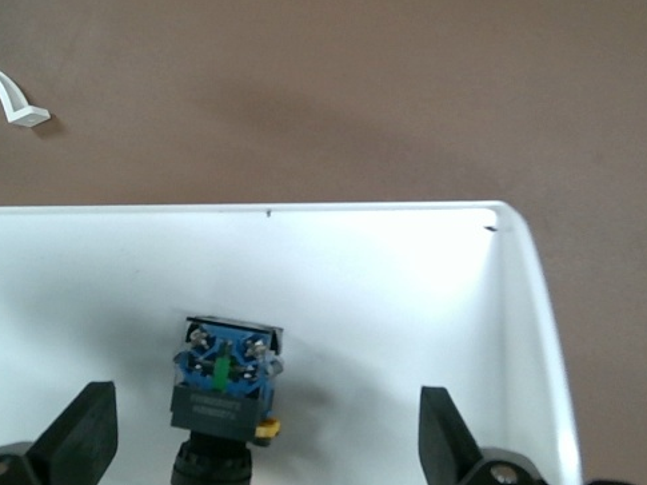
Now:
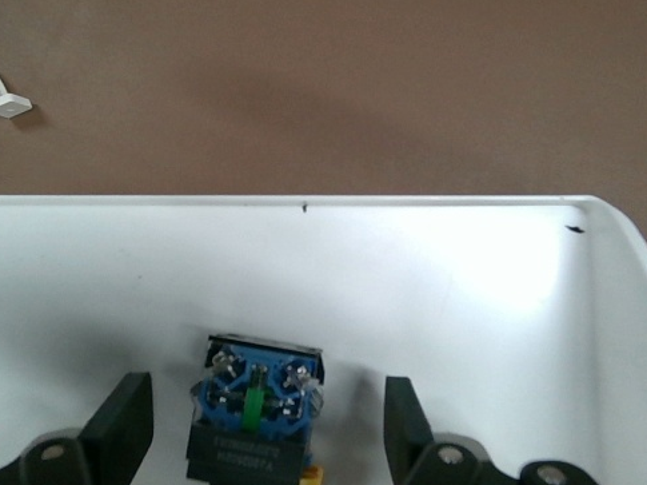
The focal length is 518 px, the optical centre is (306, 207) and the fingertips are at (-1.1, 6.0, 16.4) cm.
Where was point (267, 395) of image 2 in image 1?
[232, 363]
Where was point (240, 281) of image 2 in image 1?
[217, 273]
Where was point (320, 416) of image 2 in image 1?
[278, 380]
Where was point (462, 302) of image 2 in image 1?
[397, 289]
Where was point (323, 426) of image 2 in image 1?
[282, 388]
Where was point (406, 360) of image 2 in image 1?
[351, 336]
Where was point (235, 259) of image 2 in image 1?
[213, 256]
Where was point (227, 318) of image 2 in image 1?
[207, 303]
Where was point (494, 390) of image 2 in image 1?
[422, 360]
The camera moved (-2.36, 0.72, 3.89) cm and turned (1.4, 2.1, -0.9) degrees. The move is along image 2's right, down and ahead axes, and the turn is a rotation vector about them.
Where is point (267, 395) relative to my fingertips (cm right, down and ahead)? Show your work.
Match in image 1: (232, 363)
Lens distortion: small
Without the rotation = (232, 363) rotated by (-1.4, -2.1, 0.9) degrees = (209, 377)
Parallax in x = 209 - 267 = -58 px
Pixels from centre = 209 - 306 = -97 px
Depth = (focal length * move right - pixels from centre * move ahead) / parallax = (518 * (-2.36) - (-97) * 3.89) / (-58) = (-1222.48 - (-377.33)) / (-58) = -845.15 / (-58) = 14.6 cm
Right of the camera = (x - centre x) * depth / focal length = (267 - 306) * 14.6 / 518 = -1.1 cm
Down from the camera = (y - centre y) * depth / focal length = (395 - 207) * 14.6 / 518 = 5.3 cm
From the fingertips = (right, down, depth) - fingertips = (-1.1, 5.3, 14.6) - (-1.1, 6.0, 16.4) = (0.0, -0.7, -1.8) cm
Would the fingertips close on that exact spot? yes
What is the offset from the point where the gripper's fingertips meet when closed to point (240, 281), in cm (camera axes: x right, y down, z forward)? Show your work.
Match in image 1: (217, 273)
Lens distortion: small
Without the rotation = (217, 273) rotated by (-1.4, -2.1, 0.9) degrees = (196, 285)
Parallax in x = 196 - 240 = -44 px
Pixels from centre = 196 - 306 = -110 px
Depth = (focal length * move right - pixels from centre * move ahead) / parallax = (518 * (-2.36) - (-110) * 3.89) / (-44) = (-1222.48 - (-427.9)) / (-44) = -794.58 / (-44) = 18.1 cm
Right of the camera = (x - centre x) * depth / focal length = (240 - 306) * 18.1 / 518 = -2.3 cm
Down from the camera = (y - centre y) * depth / focal length = (281 - 207) * 18.1 / 518 = 2.6 cm
From the fingertips = (right, down, depth) - fingertips = (-2.3, 2.6, 18.1) - (-1.1, 6.0, 16.4) = (-1.2, -3.4, 1.7) cm
Would the fingertips close on that exact spot? no
